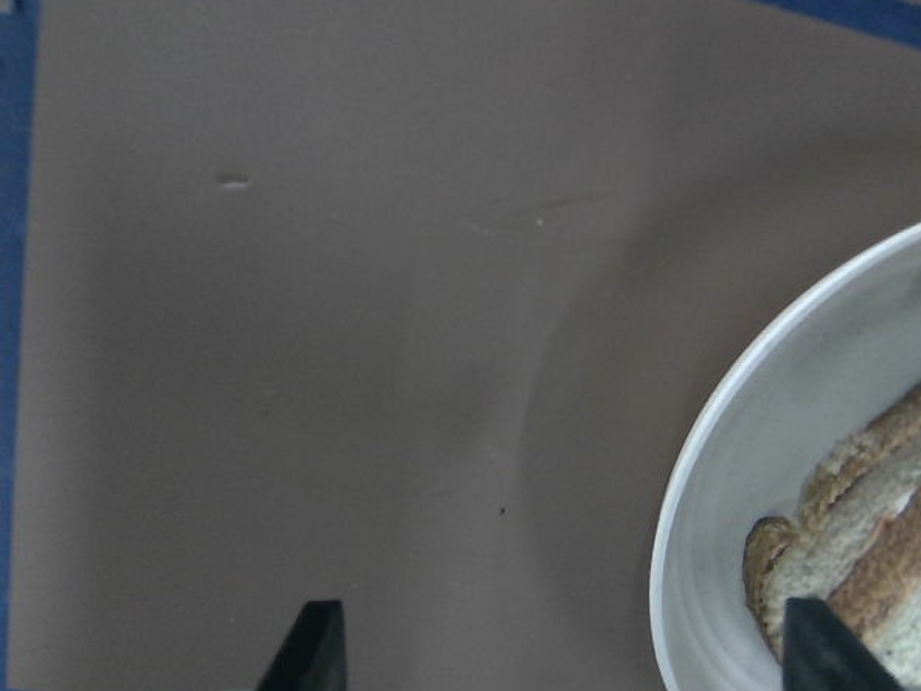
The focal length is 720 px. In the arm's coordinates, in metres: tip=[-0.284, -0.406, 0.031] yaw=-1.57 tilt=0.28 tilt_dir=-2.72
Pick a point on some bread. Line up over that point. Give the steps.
Bread: pixel (889, 539)
Going straight down, the gripper lands at: (529, 516)
Error right in the picture ~ 0.090 m
Error up in the picture ~ 0.002 m
Picture right, in the arm's axes = (cos(yaw), sin(yaw)) = (cos(-1.57), sin(-1.57)) = (0.001, -1.000)
Picture up, in the arm's axes = (-sin(yaw), cos(yaw)) = (1.000, 0.001)
Move = error right * picture right + error up * picture up = 0.090 * (0.001, -1.000) + 0.002 * (1.000, 0.001) = (0.002, -0.090) m
Target = tip + move = (-0.284, -0.406) + (0.002, -0.090) = (-0.282, -0.496) m
Length of the move = sqrt(0.002**2 + (-0.090)**2) = 0.090 m
Lined up before moving (within 0.02 m)? 0.090 >= 0.02, so no
